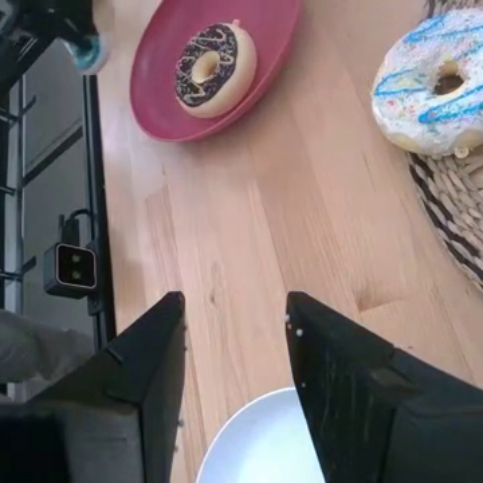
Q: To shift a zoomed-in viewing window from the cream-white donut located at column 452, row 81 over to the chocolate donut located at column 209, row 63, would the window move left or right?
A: Left
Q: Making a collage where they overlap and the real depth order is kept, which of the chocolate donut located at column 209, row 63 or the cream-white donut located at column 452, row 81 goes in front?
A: The cream-white donut
